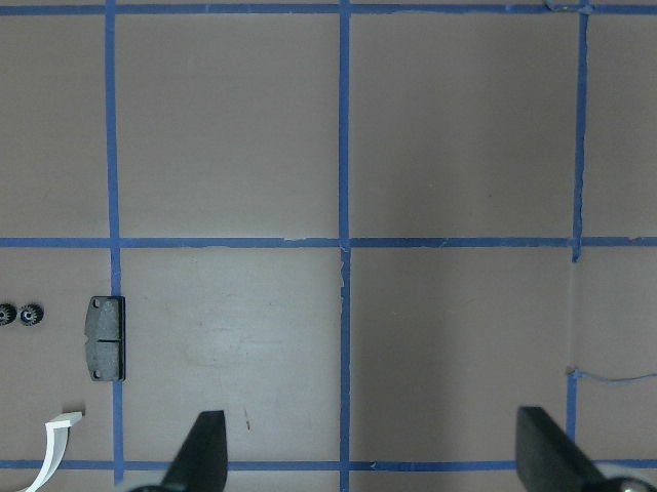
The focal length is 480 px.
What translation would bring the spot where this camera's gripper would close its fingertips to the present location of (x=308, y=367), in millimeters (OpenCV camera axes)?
(-37, 69, 344)

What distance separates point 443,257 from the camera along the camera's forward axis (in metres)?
0.499

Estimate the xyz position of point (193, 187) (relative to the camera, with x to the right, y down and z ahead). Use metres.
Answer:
(-0.143, -0.063, 0.495)

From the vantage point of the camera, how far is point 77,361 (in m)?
0.504

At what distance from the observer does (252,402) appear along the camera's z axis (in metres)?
0.506

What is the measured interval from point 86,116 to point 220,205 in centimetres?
16.5

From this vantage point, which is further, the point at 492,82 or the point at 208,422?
the point at 492,82

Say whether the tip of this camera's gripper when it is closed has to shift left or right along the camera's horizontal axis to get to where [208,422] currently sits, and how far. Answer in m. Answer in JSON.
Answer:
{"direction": "left", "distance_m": 0.047}

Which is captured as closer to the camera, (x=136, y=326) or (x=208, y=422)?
(x=208, y=422)

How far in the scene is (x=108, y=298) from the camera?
1.612 feet

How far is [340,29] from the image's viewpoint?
0.487 metres

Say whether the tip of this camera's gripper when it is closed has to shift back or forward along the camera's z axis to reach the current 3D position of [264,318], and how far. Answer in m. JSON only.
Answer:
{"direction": "forward", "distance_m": 0.342}

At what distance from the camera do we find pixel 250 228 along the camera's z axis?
19.58 inches

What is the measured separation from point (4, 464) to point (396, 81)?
584 mm

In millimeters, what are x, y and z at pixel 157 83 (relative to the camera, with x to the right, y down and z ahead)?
(-179, -169, 489)

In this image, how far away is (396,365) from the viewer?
504 mm

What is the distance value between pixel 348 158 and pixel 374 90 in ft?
0.243

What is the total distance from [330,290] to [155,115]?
25.6cm

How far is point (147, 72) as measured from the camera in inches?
19.24

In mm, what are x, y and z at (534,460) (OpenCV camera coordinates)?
(57, 59, 132)

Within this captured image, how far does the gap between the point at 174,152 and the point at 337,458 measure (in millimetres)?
367

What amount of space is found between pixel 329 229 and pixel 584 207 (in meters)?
0.267

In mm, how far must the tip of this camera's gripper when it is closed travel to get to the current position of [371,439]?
379

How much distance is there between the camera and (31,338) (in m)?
0.503
